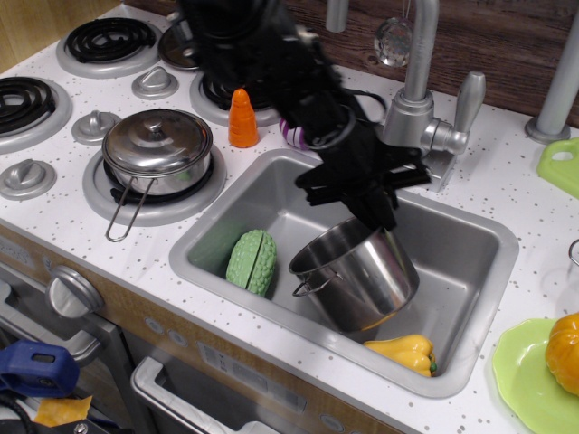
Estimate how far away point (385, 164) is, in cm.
39.3
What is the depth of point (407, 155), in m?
0.387
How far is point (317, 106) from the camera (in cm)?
35.0
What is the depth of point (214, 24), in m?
0.255
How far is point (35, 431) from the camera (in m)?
0.253
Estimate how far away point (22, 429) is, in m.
0.254
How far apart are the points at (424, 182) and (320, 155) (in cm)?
7.9
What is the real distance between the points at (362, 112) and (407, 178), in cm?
5.8
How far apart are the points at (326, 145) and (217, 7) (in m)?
0.143
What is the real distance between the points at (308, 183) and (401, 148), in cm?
7.5
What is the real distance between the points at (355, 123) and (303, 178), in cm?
7.4
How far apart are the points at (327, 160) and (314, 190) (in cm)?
5.4
